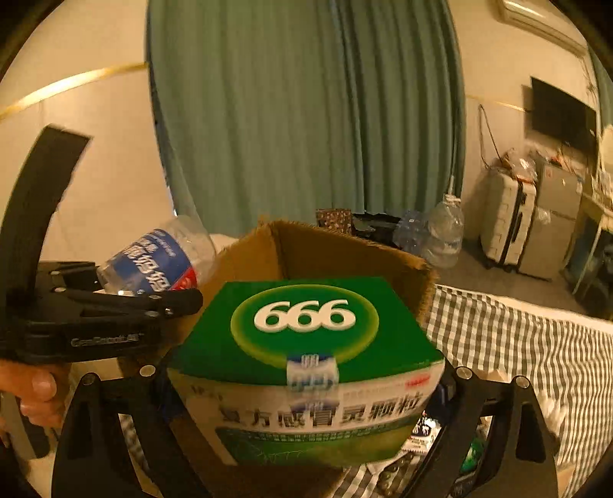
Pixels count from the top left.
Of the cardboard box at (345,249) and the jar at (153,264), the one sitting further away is the cardboard box.
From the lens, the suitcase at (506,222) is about 41.4 inches away.
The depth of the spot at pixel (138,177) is 18.4 inches.
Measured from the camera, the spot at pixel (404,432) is 2.6 inches away.
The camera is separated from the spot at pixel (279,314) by 3.3 inches.
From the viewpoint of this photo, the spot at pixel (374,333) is 2.8 inches away.
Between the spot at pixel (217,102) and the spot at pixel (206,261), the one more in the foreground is the spot at pixel (206,261).
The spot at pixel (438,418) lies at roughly 2.5 inches from the camera.
